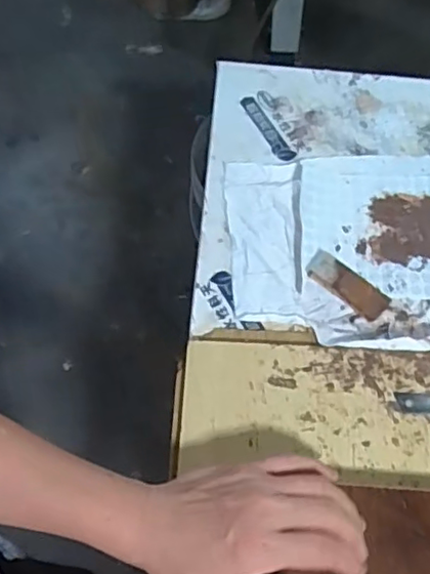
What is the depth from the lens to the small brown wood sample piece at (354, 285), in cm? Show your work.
Edge pixels: (311, 259), (382, 313)
Actual size across the view ≈ 7.6 cm
Size in pixels = √((382 − 311)² + (313 − 259)²) = 89 px
Focal length ≈ 620 px
Distance from the camera = focal length × actual size / size in pixels = 620 × 7.6 / 89 = 52.9 cm
